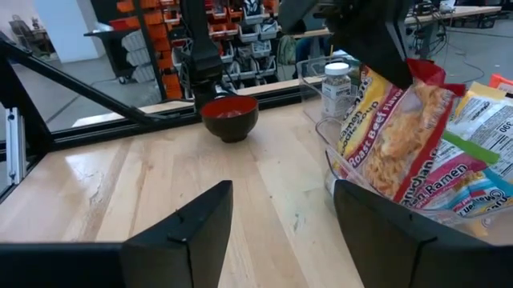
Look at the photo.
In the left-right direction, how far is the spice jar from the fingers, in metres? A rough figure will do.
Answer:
right 0.14 m
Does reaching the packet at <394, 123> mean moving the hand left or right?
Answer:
right
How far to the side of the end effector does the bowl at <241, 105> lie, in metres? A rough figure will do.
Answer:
left 0.05 m
